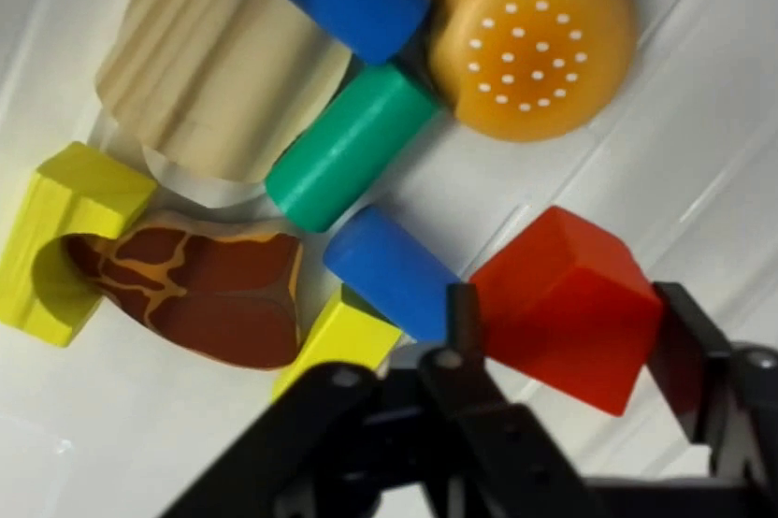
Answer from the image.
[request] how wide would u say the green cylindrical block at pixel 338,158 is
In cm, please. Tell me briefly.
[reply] 2.6 centimeters
